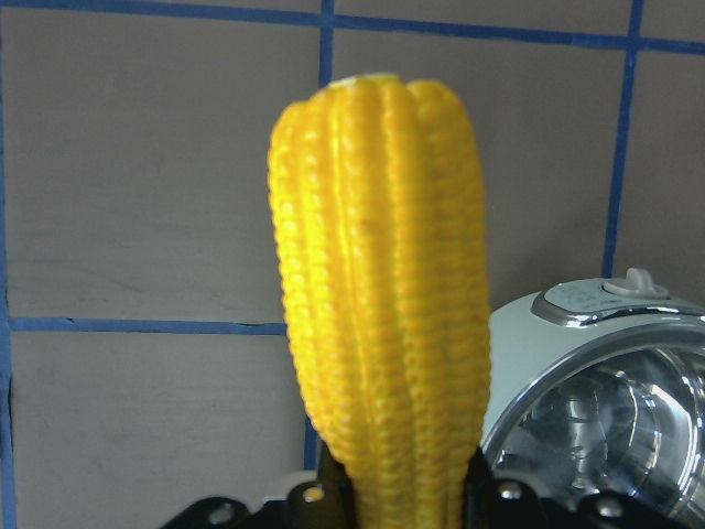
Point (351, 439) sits 4.6 inches from the camera.
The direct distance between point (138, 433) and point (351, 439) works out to 14.0 inches.
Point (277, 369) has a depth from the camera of 16.2 inches.
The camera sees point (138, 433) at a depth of 16.1 inches.
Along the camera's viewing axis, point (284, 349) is 16.2 inches out.
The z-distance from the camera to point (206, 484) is 16.5 inches.
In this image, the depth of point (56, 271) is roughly 15.3 inches.
